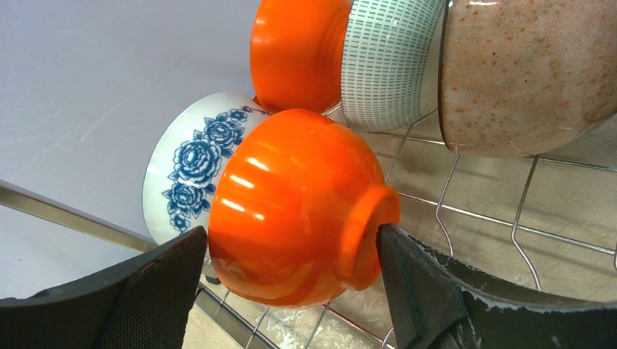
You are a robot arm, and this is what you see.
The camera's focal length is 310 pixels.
How far left or right of the fingertips is the blue-patterned bowl located at [202, 137], in cm? No need to be exact.
left: 5 cm
How far does the TCP still need to travel forward to reach the level of the blue-patterned bowl located at [202, 137], in cm? No need to be exact.
5 cm
